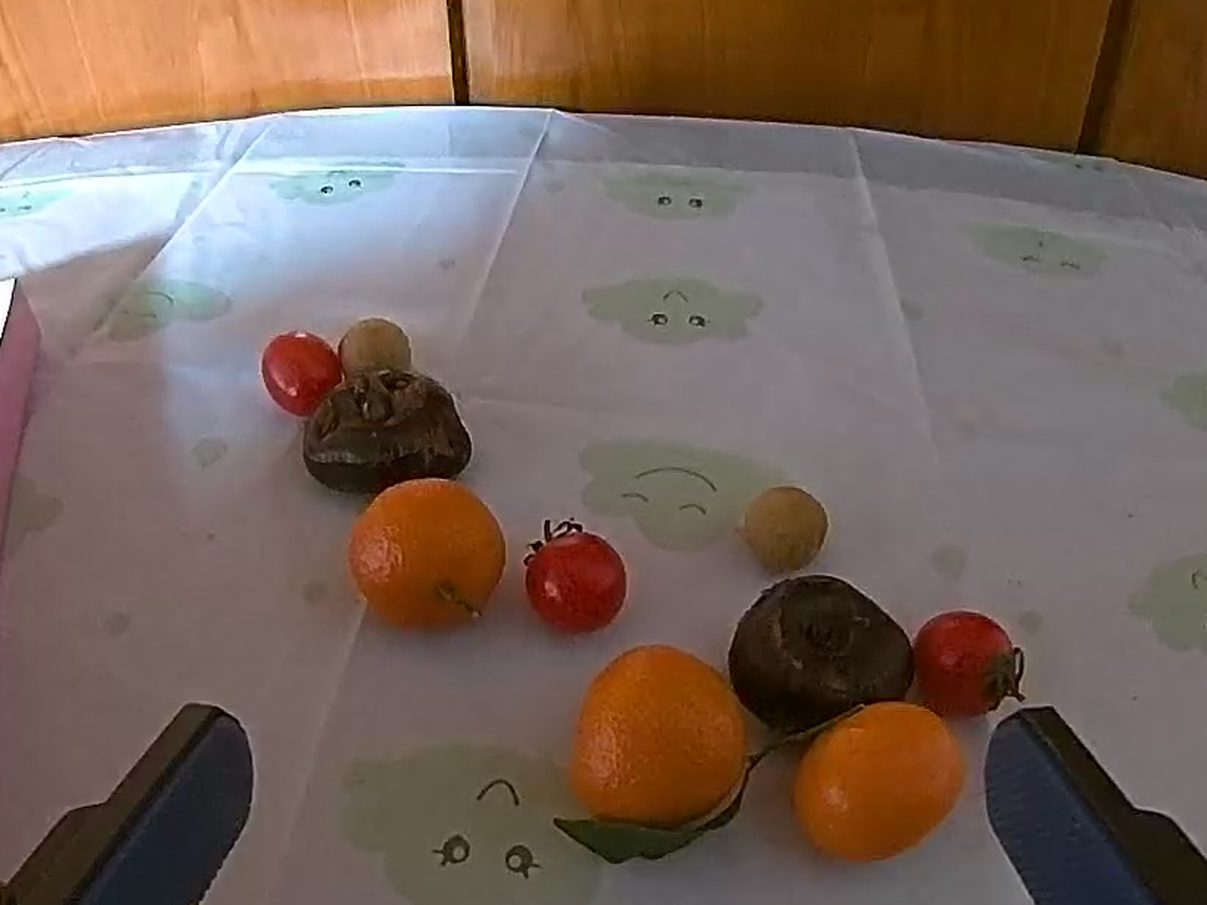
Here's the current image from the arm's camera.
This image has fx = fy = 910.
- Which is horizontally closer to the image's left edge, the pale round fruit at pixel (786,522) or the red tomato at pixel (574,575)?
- The red tomato
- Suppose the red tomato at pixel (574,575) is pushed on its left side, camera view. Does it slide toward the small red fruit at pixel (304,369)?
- No
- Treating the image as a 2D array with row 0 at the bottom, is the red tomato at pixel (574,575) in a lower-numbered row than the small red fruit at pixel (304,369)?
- Yes
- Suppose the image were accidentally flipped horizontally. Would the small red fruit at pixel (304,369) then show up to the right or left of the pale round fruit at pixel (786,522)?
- Right
